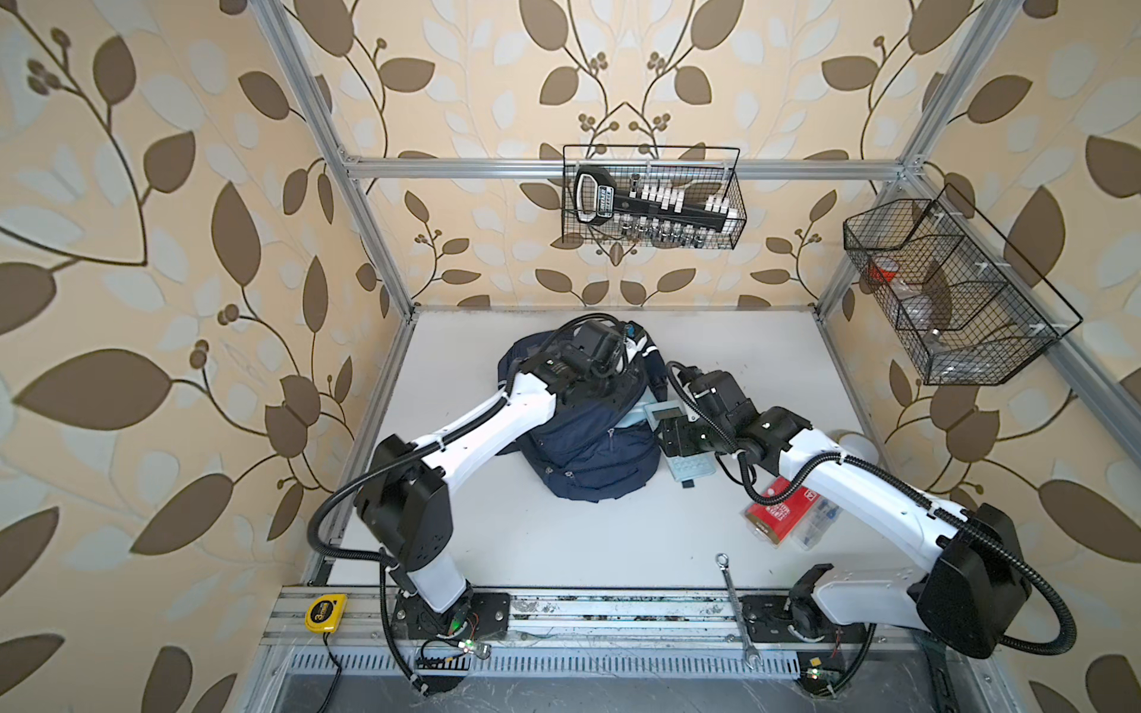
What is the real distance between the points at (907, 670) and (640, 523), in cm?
47.2
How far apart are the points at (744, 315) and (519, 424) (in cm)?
88.8
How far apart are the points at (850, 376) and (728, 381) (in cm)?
71.2
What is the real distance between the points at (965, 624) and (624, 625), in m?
0.491
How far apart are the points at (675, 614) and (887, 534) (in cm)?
42.7
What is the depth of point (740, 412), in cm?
62.5
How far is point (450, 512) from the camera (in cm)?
47.9
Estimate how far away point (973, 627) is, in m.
0.411
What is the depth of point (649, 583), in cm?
78.8
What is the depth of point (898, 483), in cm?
46.6
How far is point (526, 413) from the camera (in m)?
0.539
